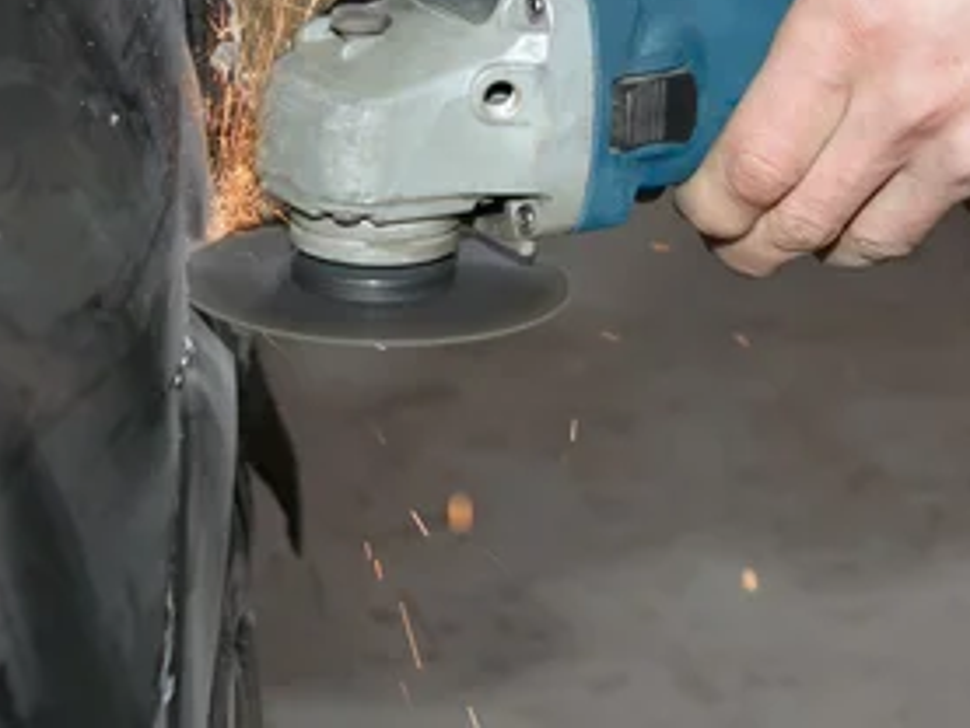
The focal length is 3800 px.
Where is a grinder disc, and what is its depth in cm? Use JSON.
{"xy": [369, 295], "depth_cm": 123.5}
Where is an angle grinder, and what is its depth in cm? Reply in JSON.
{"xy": [506, 131], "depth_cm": 122.1}
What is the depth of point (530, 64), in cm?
122.0
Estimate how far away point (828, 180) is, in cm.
127.6
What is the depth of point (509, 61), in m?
1.220
